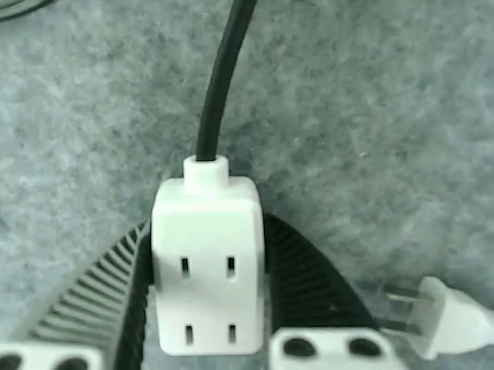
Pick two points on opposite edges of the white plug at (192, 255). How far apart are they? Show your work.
Actual span ≈ 3.0 cm
Edge pixels: (153, 255), (263, 255)
Span in the image = 263 - 153 = 110 px
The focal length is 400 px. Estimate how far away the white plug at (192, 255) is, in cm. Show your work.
Distance from the camera = focal length · actual span / span in the image = 400 · 3.0 / 110 = 10.9 cm
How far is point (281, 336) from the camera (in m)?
0.07
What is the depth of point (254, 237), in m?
0.11
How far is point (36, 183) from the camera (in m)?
0.14
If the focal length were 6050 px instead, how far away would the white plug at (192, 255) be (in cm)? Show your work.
Distance from the camera = focal length · actual span / span in the image = 6050 · 3.0 / 110 = 165.0 cm
